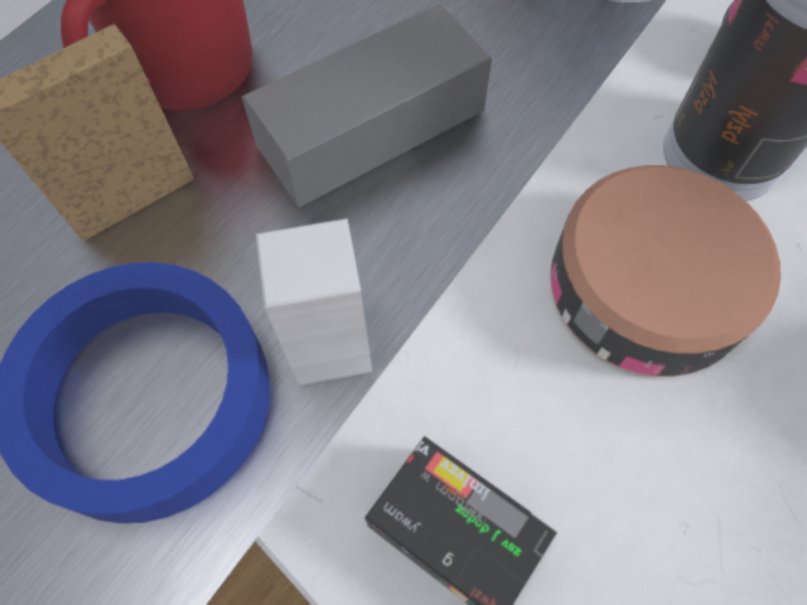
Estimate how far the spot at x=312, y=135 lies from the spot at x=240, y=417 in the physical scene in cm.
12

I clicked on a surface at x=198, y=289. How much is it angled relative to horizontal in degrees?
0

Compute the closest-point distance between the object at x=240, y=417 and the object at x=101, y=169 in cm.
3

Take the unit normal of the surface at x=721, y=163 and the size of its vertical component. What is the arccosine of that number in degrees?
90

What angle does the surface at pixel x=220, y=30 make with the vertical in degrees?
2

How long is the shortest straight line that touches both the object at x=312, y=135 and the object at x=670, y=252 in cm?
8

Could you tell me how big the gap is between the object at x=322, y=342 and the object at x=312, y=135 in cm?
6

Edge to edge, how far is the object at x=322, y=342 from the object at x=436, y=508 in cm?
4

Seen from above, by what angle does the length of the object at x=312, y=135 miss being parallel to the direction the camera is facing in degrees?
58

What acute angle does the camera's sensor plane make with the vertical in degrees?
65

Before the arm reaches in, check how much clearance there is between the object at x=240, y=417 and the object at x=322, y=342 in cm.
1

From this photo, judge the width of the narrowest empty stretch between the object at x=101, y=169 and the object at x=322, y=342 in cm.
9

